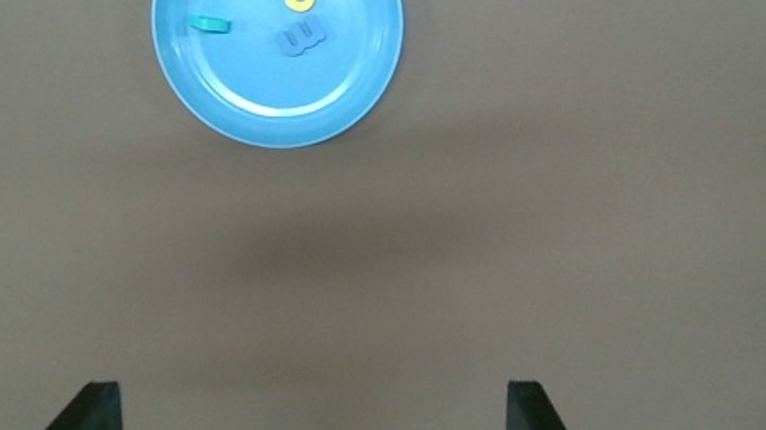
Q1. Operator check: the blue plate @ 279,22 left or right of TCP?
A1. left

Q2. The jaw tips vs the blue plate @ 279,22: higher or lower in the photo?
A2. lower

